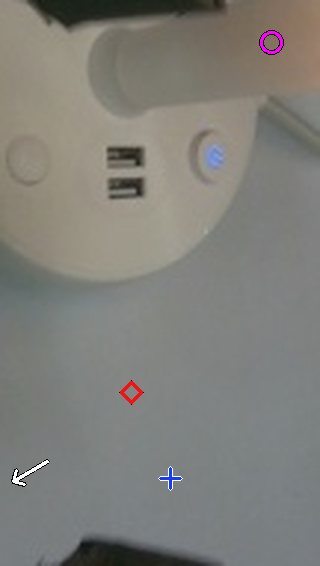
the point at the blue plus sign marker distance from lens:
25 centimetres
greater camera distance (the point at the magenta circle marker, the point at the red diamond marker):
the point at the red diamond marker
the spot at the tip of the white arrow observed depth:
20 centimetres
